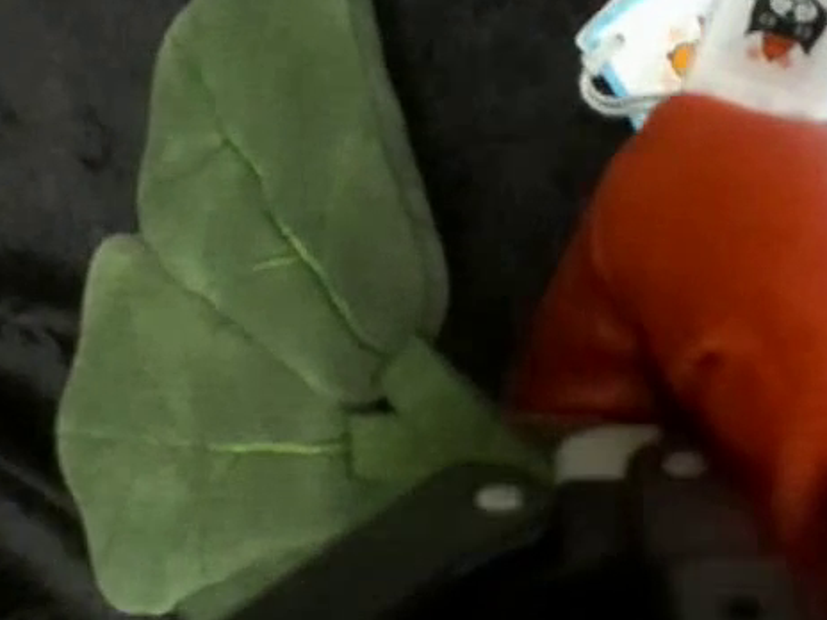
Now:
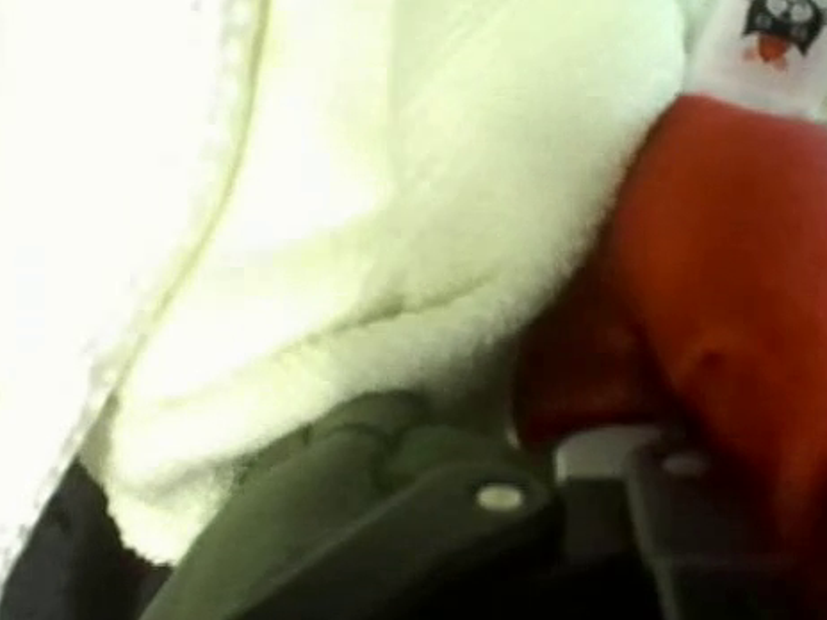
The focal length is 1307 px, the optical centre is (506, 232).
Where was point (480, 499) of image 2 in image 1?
on the gripper
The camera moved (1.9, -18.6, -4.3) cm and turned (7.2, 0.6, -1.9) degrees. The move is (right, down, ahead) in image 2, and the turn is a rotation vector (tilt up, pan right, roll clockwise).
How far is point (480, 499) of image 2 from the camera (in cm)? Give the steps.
Same point in image 1: it moves with the camera, so can't triangulate
Depth ~ 12.0 cm
